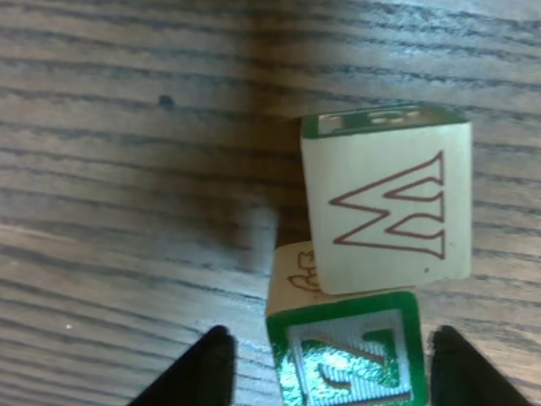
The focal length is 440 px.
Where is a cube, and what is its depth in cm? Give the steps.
Position in the image: (346, 338)
Endpoints: (271, 340), (418, 320)
Apparent size = √((418 - 271)² + (340 - 320)²) = 148 px
Physical size ≈ 2.9 cm
Distance from the camera = focal length · physical size / apparent size = 440 · 2.9 / 148 = 8.6 cm
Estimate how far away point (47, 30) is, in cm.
9.4
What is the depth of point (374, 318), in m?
0.09
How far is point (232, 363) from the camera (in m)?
0.10
